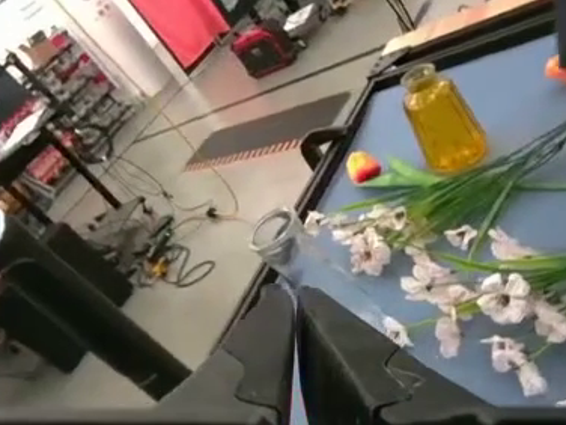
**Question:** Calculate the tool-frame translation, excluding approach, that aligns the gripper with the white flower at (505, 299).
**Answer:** 16.5 centimeters right, 10.9 centimeters down.

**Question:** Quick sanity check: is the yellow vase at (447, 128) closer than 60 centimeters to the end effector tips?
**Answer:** Yes.

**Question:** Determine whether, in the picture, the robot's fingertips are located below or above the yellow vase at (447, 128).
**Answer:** Below.

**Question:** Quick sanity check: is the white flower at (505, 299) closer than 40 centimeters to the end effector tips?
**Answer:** Yes.

